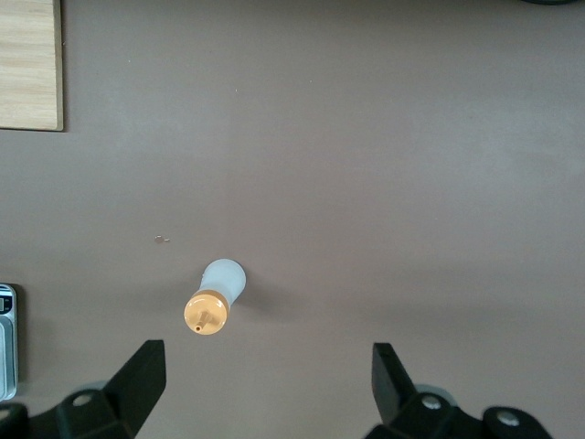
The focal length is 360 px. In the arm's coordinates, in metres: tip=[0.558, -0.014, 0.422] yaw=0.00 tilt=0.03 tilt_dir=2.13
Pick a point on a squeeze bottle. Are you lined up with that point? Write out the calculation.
Squeeze bottle: pixel (215, 296)
Where the gripper would land: (289, 233)
Offset right in the picture ≈ -0.090 m
Offset up in the picture ≈ -0.058 m
Picture right, in the arm's axes = (cos(yaw), sin(yaw)) = (cos(0.00), sin(0.00)) = (1.000, 0.000)
Picture up, in the arm's axes = (-sin(yaw), cos(yaw)) = (0.000, 1.000)
Move = offset right × picture right + offset up × picture up = -0.090 × (1.000, 0.000) + (-0.058) × (0.000, 1.000) = (-0.090, -0.058) m
New position = tip + move = (0.558, -0.014) + (-0.090, -0.058) = (0.468, -0.072) m
Length of the move = √((-0.090)² + (-0.058)²) = 0.107 m
Lined up (within 0.02 m)? 0.107 ≥ 0.02, so no
